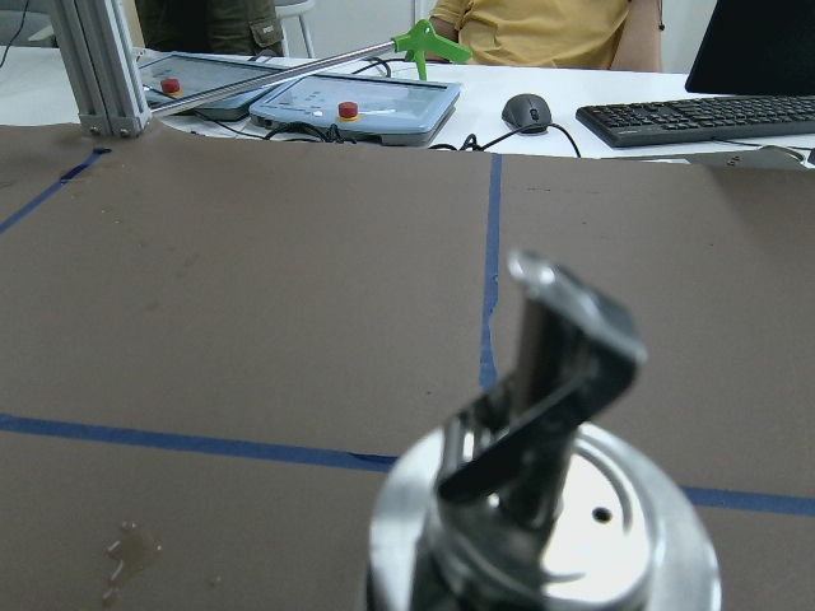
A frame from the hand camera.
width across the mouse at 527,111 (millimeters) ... 78
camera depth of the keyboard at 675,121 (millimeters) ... 921
